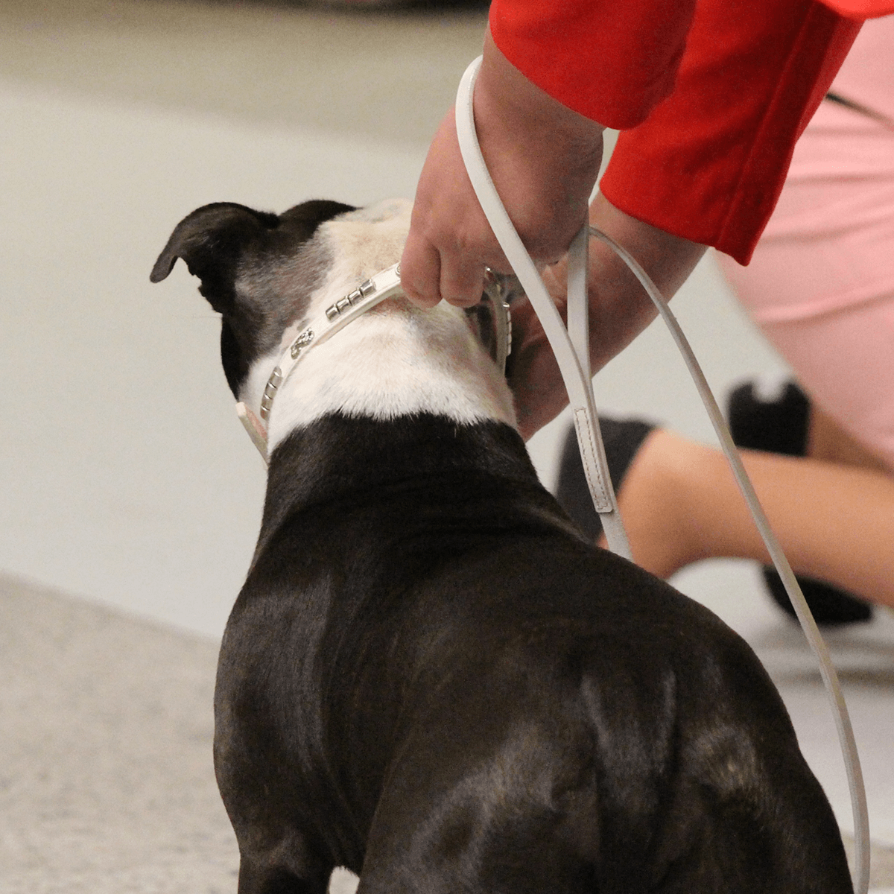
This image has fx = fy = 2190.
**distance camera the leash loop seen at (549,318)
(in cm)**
99.6 centimetres.

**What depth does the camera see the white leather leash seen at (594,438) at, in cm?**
99.4 centimetres.

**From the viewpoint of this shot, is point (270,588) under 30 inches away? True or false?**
False.

